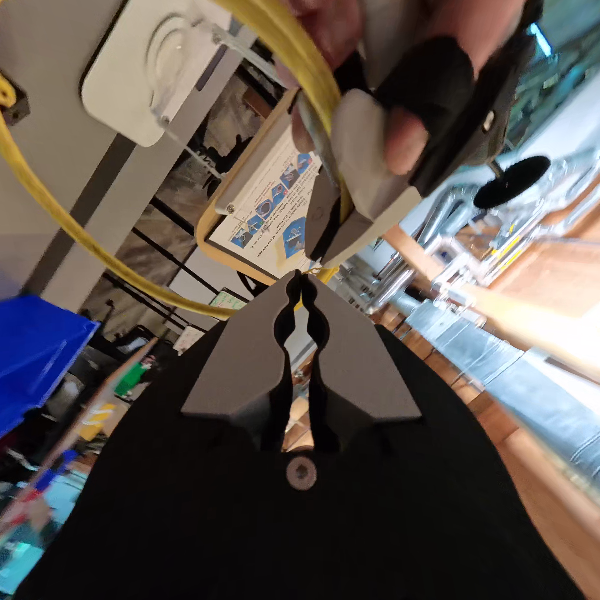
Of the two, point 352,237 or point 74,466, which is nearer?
point 352,237

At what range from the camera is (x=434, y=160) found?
0.11 meters

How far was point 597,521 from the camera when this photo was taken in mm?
1457

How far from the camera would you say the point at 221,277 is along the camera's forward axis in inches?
179.85

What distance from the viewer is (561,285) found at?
2.51 meters

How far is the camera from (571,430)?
3.867 ft

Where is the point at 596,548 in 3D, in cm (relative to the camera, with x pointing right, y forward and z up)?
(166.9, 141.6, -140.0)

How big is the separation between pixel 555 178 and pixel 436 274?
135.5cm

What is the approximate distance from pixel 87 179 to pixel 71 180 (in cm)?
2.4

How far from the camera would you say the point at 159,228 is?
2724 mm

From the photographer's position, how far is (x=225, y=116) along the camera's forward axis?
2.26 m

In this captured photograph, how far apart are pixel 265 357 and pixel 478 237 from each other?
4411 millimetres

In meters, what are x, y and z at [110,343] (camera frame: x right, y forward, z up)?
(-1.631, 2.163, -0.377)

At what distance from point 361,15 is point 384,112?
1.35 inches

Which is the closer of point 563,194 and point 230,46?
point 230,46

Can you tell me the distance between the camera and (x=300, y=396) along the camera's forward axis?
3.56 metres

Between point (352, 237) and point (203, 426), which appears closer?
point (203, 426)
